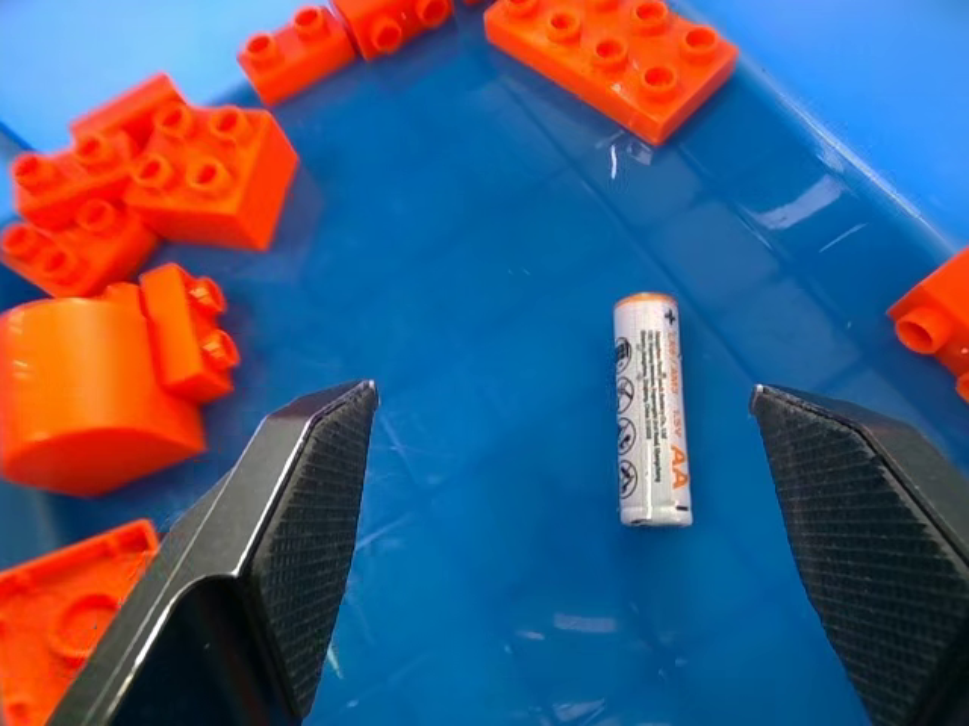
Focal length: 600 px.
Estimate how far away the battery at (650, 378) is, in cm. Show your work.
Actual size ≈ 5.0 cm
Edges: (648, 292), (655, 525)
Size in the image = √((655 − 648)² + (525 − 292)²) = 233 px
Distance from the camera = focal length × actual size / size in the image = 600 × 5.0 / 233 = 12.9 cm
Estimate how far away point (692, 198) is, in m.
0.150
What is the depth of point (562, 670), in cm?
11.6
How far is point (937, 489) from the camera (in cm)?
6.4
